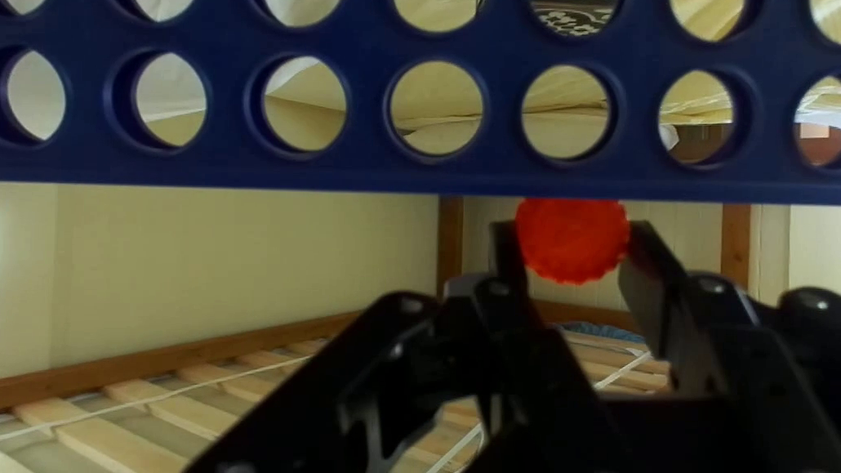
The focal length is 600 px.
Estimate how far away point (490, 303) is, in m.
0.12
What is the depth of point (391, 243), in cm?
204.7
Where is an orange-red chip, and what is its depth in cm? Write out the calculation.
Position in the image: (573, 230)
Opposite edges: (519, 240), (627, 243)
Size in the image = √((627 − 519)² + (243 − 240)²) = 108 px
Actual size ≈ 2.9 cm
Depth = focal length × actual size ÷ size in the image = 600 × 2.9 ÷ 108 = 16.1 cm
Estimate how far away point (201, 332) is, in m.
1.47
